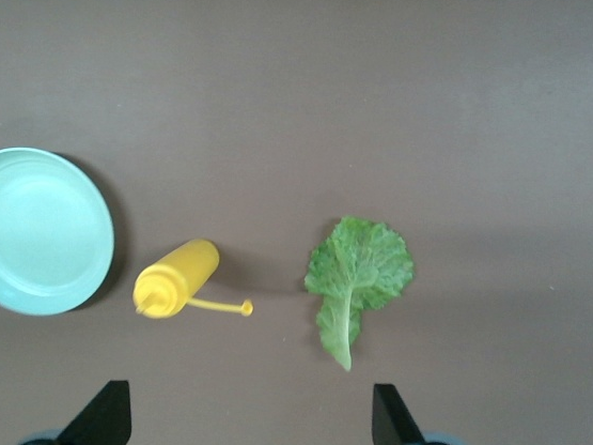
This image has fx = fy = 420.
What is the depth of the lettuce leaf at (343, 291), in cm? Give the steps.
Actual span ≈ 14.2 cm
Endpoints: (318, 328), (388, 227)
Apparent span = sqrt((388 - 318)^2 + (328 - 227)^2) = 123 px
Distance from the camera = focal length * actual span / apparent span = 420 * 14.2 / 123 = 48.5 cm
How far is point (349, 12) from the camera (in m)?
0.438
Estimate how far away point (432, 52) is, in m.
0.441
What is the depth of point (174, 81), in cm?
46.1
